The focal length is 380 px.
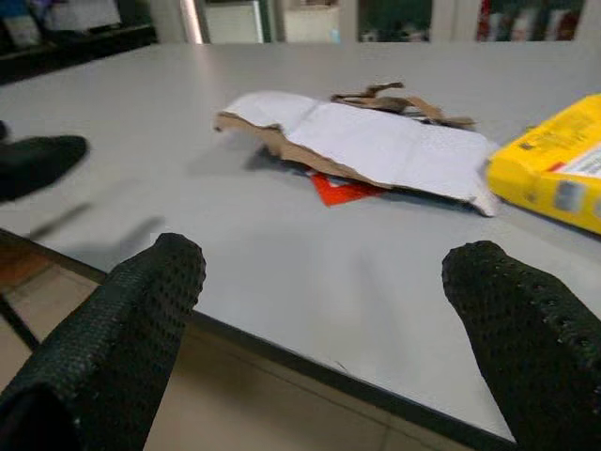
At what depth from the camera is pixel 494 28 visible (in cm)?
104.5

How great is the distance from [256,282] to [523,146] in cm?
19.7

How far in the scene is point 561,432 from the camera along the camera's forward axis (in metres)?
0.062

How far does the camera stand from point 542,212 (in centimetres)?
23.6

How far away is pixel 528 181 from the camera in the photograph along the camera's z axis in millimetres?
239

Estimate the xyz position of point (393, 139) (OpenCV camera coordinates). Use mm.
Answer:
(77, -68, 312)

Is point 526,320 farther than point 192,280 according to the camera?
No

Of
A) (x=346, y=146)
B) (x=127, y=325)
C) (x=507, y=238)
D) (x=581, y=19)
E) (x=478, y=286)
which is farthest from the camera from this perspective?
(x=581, y=19)

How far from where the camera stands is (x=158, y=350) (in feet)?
0.240

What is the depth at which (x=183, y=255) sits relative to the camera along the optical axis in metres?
0.086

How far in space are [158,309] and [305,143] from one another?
0.258 metres

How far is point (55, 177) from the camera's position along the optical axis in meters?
0.207

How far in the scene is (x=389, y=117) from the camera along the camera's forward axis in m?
0.339

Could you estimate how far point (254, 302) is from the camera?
0.204 m

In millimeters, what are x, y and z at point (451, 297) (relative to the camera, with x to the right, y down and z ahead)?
(40, 19, 100)

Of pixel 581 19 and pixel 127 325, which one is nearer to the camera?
pixel 127 325

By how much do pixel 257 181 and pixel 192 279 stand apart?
0.227 metres

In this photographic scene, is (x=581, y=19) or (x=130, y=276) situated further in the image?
(x=581, y=19)

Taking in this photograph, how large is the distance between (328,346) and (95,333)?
0.133m

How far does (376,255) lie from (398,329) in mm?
53

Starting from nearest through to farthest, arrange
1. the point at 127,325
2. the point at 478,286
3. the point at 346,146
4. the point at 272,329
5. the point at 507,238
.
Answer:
the point at 127,325 < the point at 478,286 < the point at 272,329 < the point at 507,238 < the point at 346,146

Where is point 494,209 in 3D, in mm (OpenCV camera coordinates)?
(126, -8, 245)

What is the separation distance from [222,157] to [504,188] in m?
0.239
